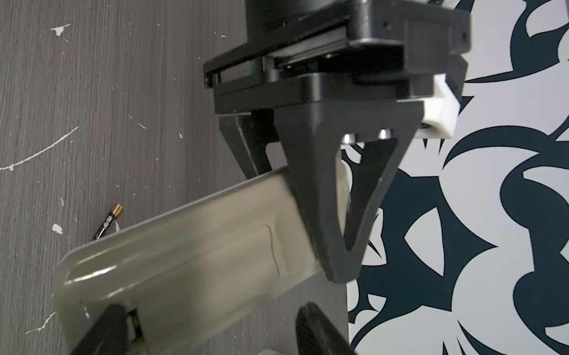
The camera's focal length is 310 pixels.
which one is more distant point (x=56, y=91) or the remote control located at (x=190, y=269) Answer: That's point (x=56, y=91).
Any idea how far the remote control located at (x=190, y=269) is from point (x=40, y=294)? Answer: Close to 25.3 centimeters.
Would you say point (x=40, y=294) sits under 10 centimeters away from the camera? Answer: no
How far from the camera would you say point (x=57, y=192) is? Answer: 26.3 centimeters.
